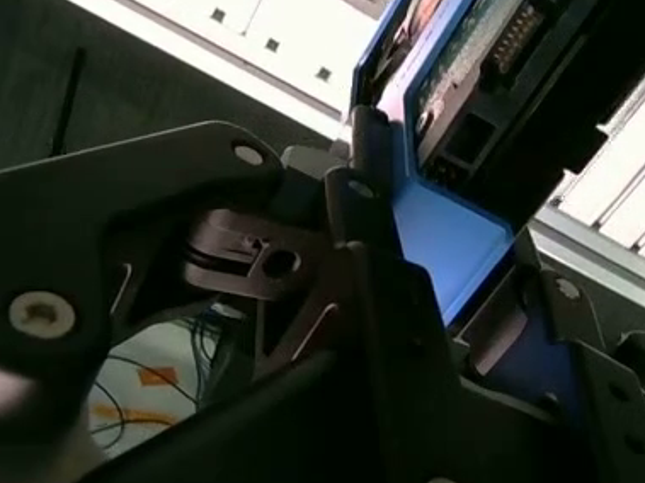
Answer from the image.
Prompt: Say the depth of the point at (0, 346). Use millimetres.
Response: Close to 67 mm.

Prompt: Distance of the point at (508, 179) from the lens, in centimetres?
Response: 13 cm or so.

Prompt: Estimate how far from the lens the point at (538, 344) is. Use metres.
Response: Looks like 0.11 m.

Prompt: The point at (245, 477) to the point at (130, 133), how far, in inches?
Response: That's roughly 55 in.

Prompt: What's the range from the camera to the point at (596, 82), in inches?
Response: It's 4 in away.

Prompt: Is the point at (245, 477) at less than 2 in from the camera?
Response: no

